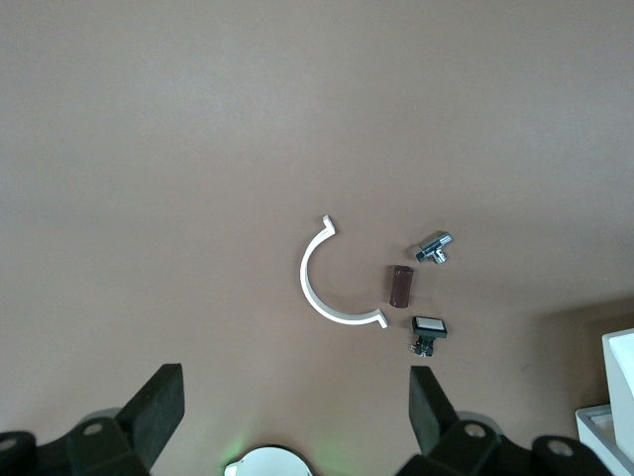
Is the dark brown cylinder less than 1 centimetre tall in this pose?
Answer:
Nope.
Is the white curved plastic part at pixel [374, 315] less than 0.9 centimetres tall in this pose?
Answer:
Nope.
